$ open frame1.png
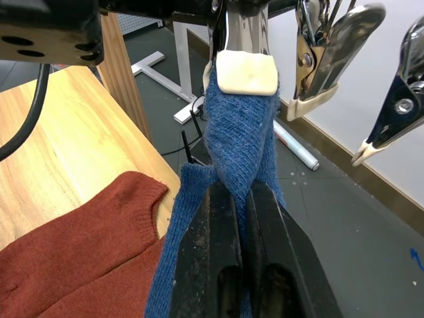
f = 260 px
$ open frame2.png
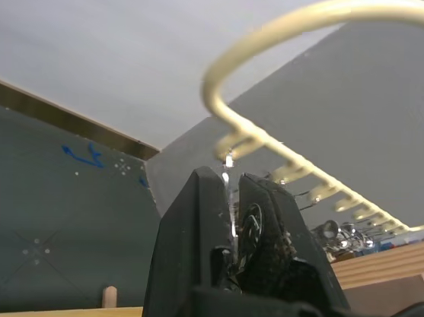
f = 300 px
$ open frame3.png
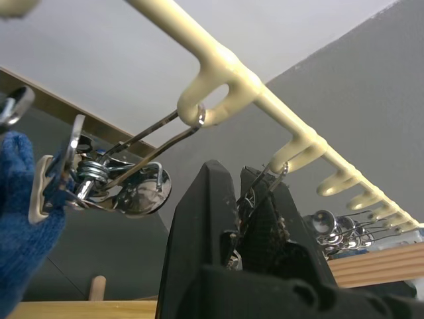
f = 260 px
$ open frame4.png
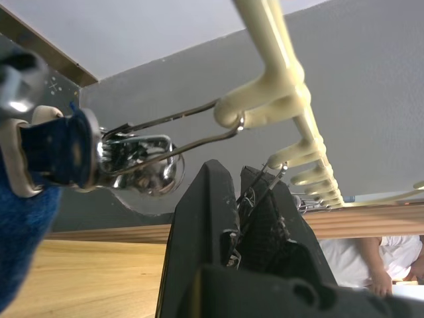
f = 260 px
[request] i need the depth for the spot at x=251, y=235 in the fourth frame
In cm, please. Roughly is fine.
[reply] 8 cm from the camera.
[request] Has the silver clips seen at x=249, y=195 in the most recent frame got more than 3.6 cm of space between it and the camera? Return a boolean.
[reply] True
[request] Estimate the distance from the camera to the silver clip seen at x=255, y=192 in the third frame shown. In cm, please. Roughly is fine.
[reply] 8 cm from the camera.
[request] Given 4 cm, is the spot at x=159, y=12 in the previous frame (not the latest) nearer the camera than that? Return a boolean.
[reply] False
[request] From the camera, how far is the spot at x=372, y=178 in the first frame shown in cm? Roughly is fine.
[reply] Somewhere near 97 cm.
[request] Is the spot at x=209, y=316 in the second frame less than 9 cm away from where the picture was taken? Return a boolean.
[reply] True
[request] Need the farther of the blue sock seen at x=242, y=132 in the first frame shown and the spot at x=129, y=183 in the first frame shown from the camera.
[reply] The spot at x=129, y=183 in the first frame shown is the farther one.
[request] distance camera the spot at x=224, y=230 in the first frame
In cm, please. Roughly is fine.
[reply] The spot at x=224, y=230 in the first frame sits about 7 cm away.
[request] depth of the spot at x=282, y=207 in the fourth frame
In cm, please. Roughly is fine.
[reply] The camera is 7 cm from the spot at x=282, y=207 in the fourth frame.
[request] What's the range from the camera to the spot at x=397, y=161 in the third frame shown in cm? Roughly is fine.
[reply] Somewhere near 56 cm.
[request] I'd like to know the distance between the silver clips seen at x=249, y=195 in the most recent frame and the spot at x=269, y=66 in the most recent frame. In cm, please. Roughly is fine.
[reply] That's roughly 4 cm.
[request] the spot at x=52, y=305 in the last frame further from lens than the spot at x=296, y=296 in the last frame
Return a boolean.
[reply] True
